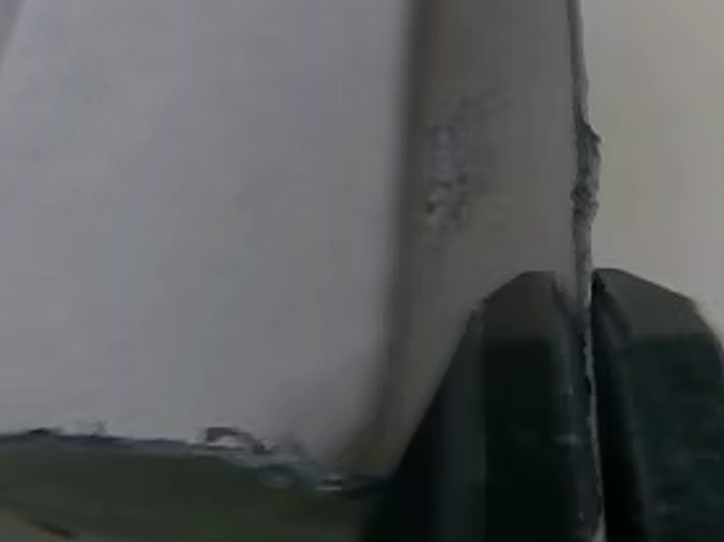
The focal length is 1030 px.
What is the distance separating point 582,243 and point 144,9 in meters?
0.08

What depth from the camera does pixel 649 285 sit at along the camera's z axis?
0.08 m

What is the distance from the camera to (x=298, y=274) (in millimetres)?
131

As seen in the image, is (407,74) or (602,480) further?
(407,74)

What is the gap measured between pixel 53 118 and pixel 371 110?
0.136 ft

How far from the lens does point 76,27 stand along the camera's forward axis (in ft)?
0.45

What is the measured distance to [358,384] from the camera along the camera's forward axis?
12.8cm

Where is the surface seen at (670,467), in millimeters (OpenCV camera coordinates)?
(20, 13, 65)

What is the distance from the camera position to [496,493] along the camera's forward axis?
64 mm

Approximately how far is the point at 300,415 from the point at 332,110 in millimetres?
43

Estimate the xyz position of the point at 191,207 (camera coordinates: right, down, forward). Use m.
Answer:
(-0.021, -0.008, 0.131)

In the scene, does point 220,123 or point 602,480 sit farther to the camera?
point 220,123

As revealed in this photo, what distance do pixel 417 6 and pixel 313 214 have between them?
0.133 ft

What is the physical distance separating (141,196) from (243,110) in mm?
19

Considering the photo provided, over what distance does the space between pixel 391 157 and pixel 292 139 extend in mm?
14

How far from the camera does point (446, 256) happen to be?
12.4 cm

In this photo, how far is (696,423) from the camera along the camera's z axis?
67 mm

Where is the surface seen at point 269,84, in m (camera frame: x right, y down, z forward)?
(-0.012, -0.026, 0.141)

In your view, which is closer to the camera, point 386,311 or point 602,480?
point 602,480

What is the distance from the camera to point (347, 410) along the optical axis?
0.13m

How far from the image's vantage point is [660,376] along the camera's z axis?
2.81 inches
